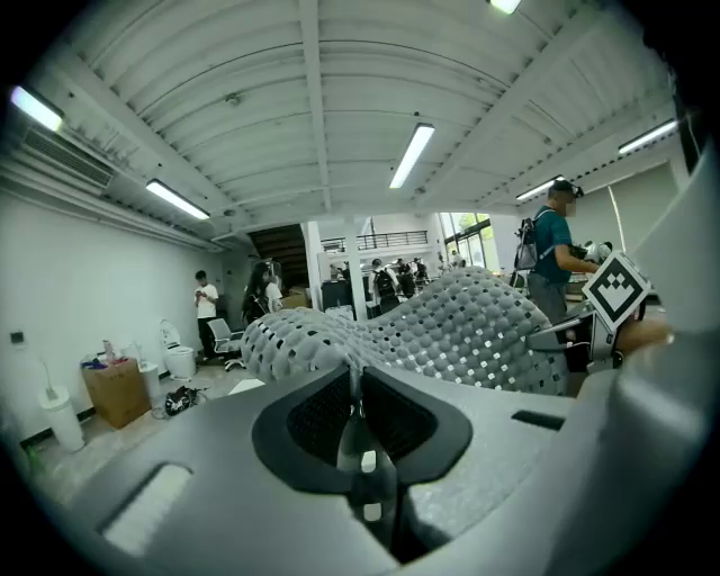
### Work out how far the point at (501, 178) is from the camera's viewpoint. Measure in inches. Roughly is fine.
100 inches

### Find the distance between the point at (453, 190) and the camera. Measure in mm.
3178 millimeters

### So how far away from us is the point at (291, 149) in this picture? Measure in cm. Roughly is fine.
167 centimeters

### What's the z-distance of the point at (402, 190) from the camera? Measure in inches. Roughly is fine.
122 inches

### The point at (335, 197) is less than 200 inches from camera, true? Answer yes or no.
yes

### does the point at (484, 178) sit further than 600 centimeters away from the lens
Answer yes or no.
no

